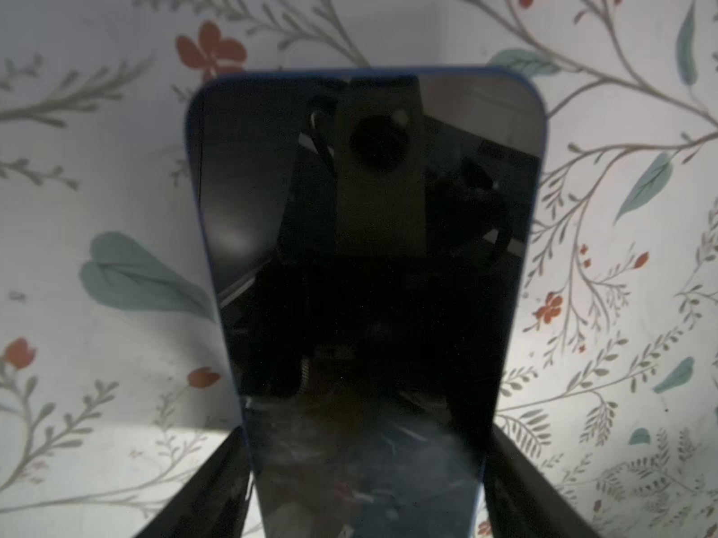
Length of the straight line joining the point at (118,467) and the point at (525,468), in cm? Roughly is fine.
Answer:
11 cm
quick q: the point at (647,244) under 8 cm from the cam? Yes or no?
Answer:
no
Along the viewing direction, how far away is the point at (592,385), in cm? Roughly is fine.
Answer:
15 cm
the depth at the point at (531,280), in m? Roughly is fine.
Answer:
0.12 m
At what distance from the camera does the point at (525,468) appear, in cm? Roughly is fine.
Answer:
7 cm
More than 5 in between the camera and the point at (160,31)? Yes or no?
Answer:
no
